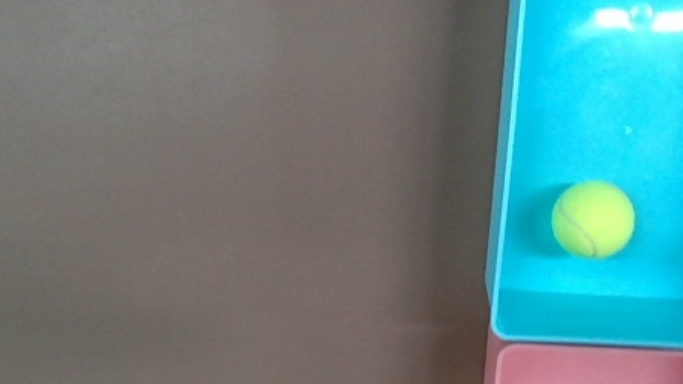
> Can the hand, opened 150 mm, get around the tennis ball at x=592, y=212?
yes
